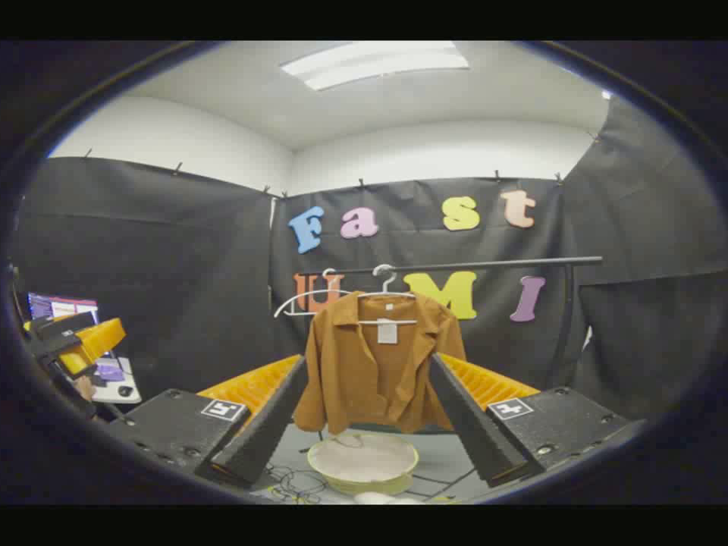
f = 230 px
Q1. please estimate depth for the brown shirt located at <376, 364>
(A) 57.9 cm (B) 94.6 cm
A1. A

Q2. Checking: how far is the spot at <428, 279> from my camera right now?
(A) 66.8 cm (B) 113.1 cm
A2. B

Q3. depth from camera for the round laundry hamper located at <363, 461>
(A) 103.2 cm (B) 60.7 cm
A3. B

Q4. i need the depth for the spot at <322, 342>
(A) 40.5 cm (B) 61.5 cm
A4. B

Q5. how much farther is the spot at <343, 283> compared to the spot at <406, 321>
(A) 34.3 cm (B) 70.7 cm
A5. B

